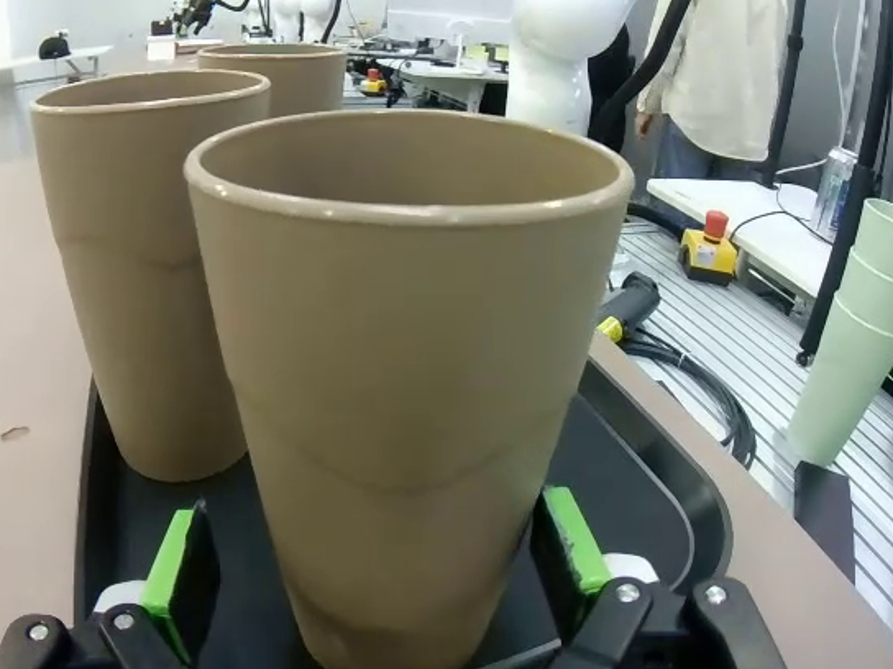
Planning a pinch grasp on the tan cup at (404, 300): how wide is it? Use a full sentence.
The width across the tan cup at (404, 300) works out to 67mm.
Which is closer: the tray, the tan cup at (404, 300)? Use a full sentence.
The tray and the tan cup at (404, 300) differ in depth, and the closer of them is the tan cup.
Estimate, in the real 3D scene, the distance from the tray at (649, 504) to the tan cup at (404, 300). Use a full sentence.
The straight-line distance between the tray at (649, 504) and the tan cup at (404, 300) is 216mm.
